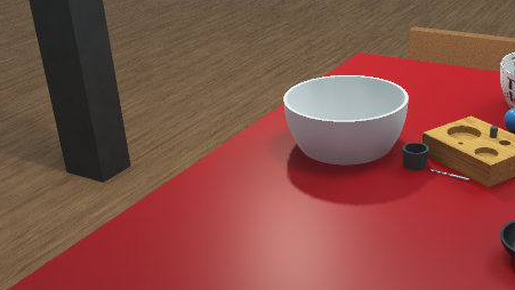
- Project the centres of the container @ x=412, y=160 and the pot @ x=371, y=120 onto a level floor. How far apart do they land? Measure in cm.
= 11.7
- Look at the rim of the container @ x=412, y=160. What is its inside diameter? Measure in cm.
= 3.0
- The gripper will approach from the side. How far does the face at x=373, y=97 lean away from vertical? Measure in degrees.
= 11
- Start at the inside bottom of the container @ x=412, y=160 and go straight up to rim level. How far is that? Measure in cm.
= 2.4
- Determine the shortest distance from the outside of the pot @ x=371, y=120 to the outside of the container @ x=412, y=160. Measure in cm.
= 1.8
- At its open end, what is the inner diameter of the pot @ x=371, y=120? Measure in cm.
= 17.0
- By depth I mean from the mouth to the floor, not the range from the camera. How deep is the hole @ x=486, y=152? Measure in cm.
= 0.8
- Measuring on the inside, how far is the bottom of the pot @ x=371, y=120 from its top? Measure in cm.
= 7.3
